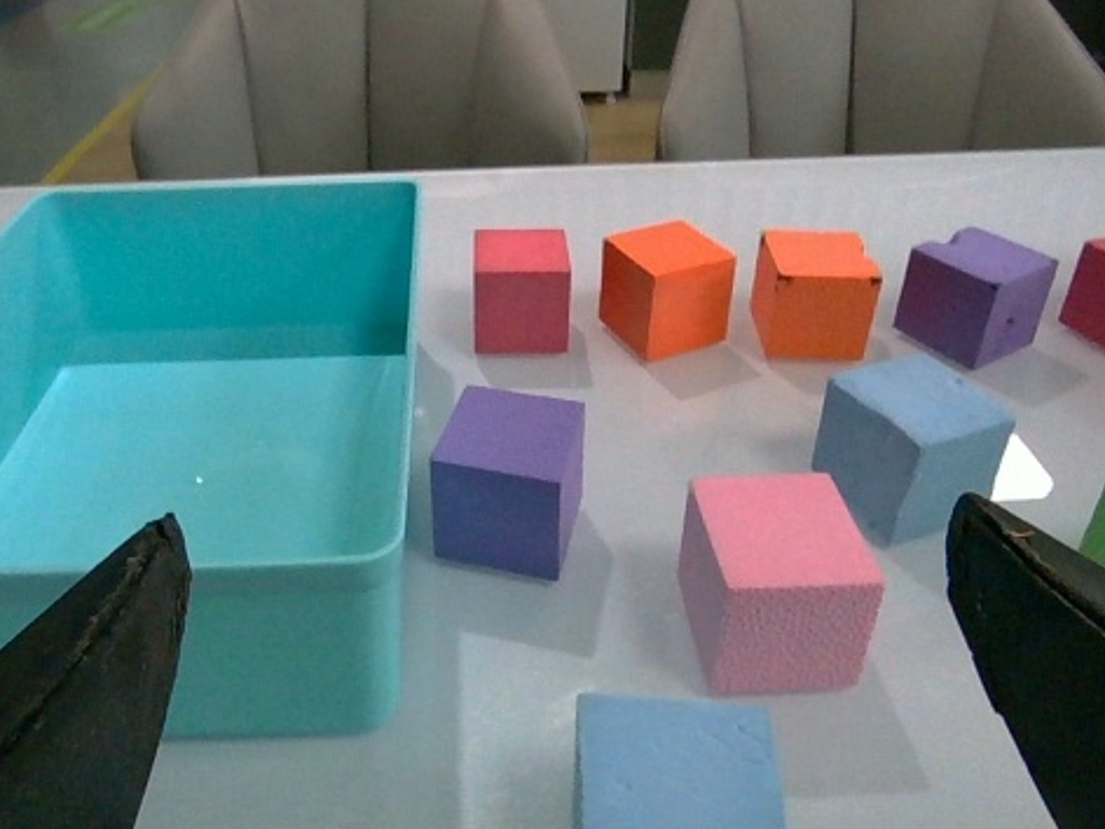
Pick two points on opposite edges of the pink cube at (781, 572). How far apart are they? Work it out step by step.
True size ≈ 8.4 cm
Endpoints: (781, 476), (781, 692)
Size in the image = 692 - 476 = 216 px
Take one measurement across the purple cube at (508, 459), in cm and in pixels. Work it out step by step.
True size ≈ 8.0 cm
Endpoints: (492, 567), (519, 394)
Size in the image = √((519 - 492)² + (567 - 394)²) = 175 px
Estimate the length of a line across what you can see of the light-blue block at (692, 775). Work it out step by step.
True size ≈ 6.0 cm
Endpoints: (577, 775), (778, 775)
Size in the image = 778 - 577 = 201 px
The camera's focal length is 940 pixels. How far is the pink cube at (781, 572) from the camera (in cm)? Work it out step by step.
Depth = focal length · true size / size in the image = 940 · 8.4 / 216 = 36.6 cm
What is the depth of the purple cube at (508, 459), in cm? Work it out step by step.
Depth = focal length · true size / size in the image = 940 · 8.0 / 175 = 43.0 cm
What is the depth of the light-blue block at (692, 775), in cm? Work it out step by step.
Depth = focal length · true size / size in the image = 940 · 6.0 / 201 = 28.1 cm
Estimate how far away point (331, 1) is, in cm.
101.6
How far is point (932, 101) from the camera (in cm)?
100.9
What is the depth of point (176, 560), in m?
0.098
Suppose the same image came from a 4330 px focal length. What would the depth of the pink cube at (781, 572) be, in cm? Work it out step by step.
Depth = focal length · true size / size in the image = 4330 · 8.4 / 216 = 168.4 cm
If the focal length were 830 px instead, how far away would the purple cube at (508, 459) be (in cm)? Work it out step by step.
Depth = focal length · true size / size in the image = 830 · 8.0 / 175 = 37.9 cm
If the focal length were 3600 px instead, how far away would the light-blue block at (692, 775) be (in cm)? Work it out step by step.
Depth = focal length · true size / size in the image = 3600 · 6.0 / 201 = 107.5 cm
